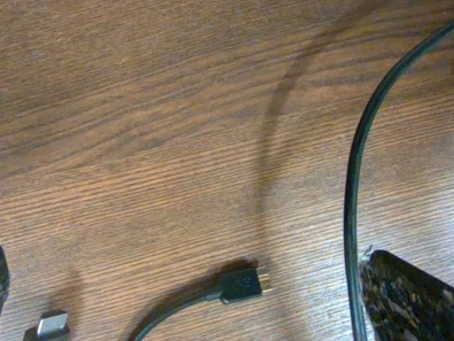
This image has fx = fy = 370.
Do you know how wide the small plug at (244, 283) is?
[A] 3.5 cm [B] 1.6 cm
-> B
What depth would a depth sensor at the camera report for the small plug at (244, 283)?
[A] 10.3 cm [B] 19.8 cm
-> B
Report the longest visible dimension of the small plug at (244, 283).
[A] 6.7 cm [B] 4.3 cm [C] 2.8 cm
-> C
